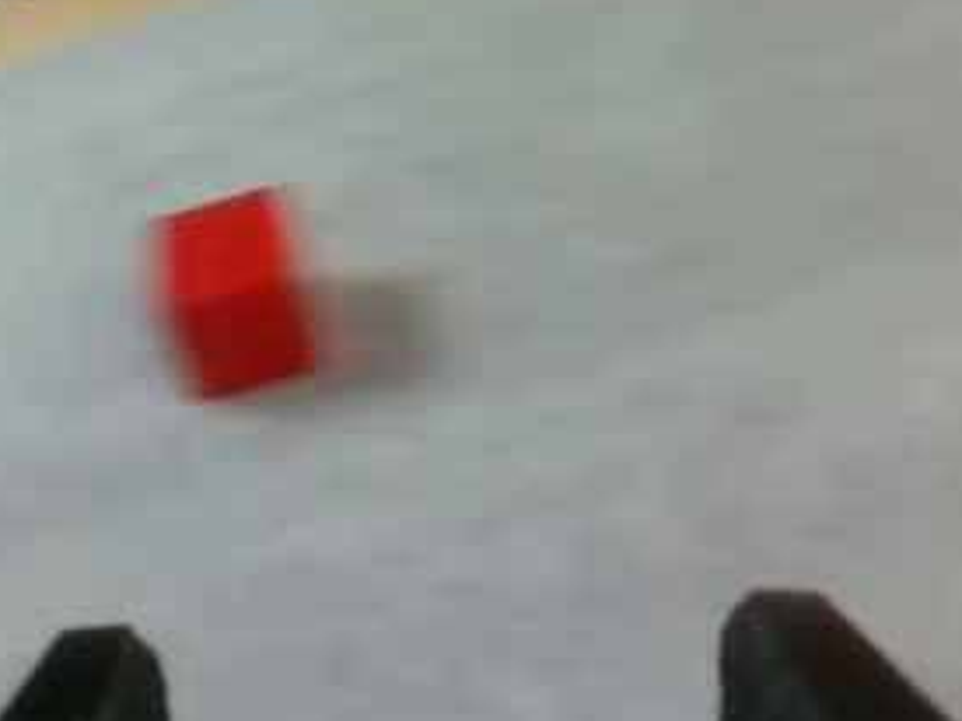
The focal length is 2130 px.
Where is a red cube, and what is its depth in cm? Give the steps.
Location: (239, 292)
Edge pixels: (208, 203), (253, 390)
Size in pixels = sqrt((253 - 208)^2 + (390 - 203)^2) = 192 px
True size: about 5.4 cm
Distance = focal length * true size / size in pixels = 2130 * 5.4 / 192 = 59.9 cm
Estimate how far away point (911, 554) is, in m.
0.504
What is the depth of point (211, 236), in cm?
59.7
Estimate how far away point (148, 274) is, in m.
0.650
